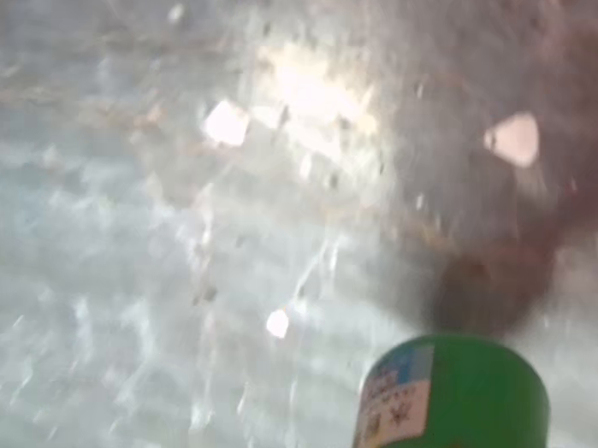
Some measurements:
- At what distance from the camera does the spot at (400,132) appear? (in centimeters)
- 9.4 cm
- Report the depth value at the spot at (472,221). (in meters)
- 0.099 m
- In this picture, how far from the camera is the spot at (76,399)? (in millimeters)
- 162 mm
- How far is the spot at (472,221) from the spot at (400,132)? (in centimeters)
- 2.0 cm
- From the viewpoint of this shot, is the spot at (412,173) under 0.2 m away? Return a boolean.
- true
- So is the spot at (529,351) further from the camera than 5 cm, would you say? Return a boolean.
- true
